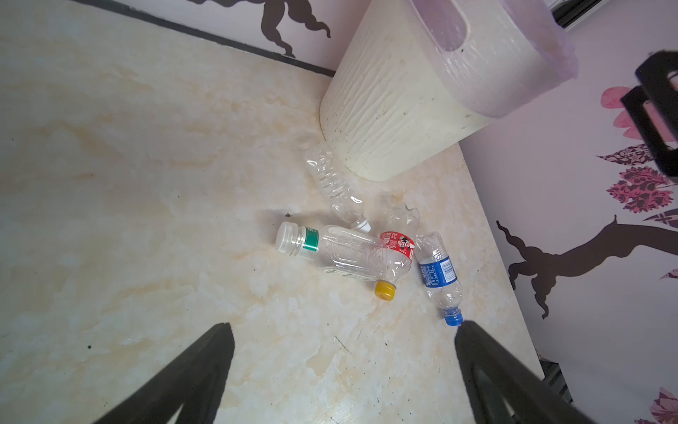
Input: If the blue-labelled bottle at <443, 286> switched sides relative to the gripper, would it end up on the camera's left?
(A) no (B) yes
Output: B
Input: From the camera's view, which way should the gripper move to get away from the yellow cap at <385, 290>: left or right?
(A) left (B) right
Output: A
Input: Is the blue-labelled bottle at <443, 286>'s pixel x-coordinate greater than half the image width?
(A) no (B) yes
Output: B
